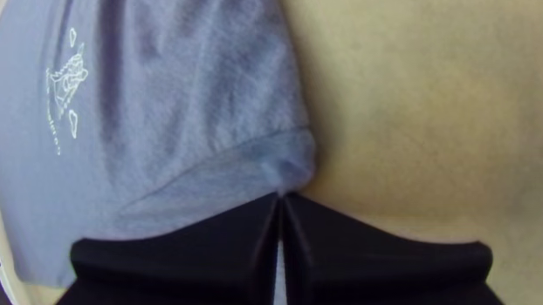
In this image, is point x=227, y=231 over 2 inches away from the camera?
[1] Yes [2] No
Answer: [1]
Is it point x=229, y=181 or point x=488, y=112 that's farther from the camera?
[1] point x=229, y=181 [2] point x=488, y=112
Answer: [1]
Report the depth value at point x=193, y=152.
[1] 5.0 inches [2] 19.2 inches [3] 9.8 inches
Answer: [1]
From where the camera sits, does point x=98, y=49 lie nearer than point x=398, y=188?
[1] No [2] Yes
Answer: [1]
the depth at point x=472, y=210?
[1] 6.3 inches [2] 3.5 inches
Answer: [2]
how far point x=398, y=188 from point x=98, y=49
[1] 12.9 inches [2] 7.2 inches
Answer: [2]
